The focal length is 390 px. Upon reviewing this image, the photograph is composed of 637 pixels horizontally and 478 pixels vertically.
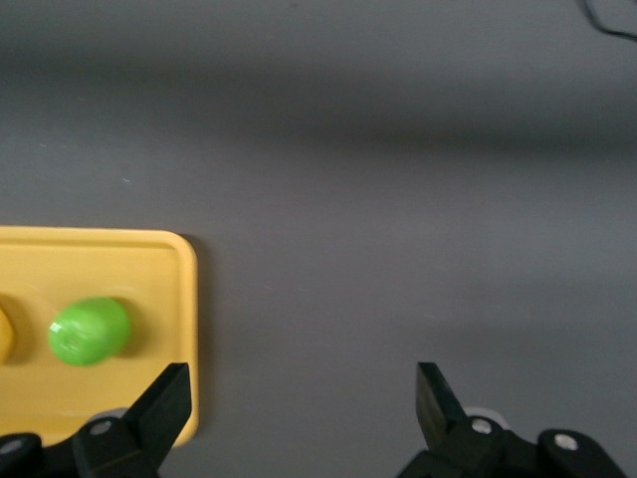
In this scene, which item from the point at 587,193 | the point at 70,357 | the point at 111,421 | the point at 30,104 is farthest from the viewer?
the point at 587,193

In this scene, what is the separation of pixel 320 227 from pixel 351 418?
0.835 feet

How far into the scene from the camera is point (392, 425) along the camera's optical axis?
0.507 meters

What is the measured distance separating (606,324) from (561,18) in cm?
39.5

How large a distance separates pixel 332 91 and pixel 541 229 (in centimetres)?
31.8

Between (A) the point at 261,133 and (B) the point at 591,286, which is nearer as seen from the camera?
(A) the point at 261,133

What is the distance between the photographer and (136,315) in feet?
1.571

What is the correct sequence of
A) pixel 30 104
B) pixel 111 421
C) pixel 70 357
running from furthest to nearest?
pixel 30 104
pixel 70 357
pixel 111 421

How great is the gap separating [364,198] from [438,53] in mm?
198

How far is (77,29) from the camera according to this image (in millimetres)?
448

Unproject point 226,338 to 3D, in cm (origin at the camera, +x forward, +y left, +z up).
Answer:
(48.7, 12.0, -12.4)

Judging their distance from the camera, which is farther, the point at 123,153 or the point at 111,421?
the point at 123,153

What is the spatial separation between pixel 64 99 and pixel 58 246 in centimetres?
17.7

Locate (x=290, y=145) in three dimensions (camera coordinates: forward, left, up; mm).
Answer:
(469, 38, 115)

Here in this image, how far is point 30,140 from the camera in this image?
45.6cm

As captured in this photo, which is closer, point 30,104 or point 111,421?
point 111,421

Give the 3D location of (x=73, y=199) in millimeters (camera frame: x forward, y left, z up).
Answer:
(464, 302, 50)

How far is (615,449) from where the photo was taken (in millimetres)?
524

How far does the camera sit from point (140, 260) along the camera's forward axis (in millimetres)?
472

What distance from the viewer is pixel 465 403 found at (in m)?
0.508

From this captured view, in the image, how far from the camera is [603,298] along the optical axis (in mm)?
504

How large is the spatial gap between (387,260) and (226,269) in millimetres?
202

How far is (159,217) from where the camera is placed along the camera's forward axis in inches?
18.53
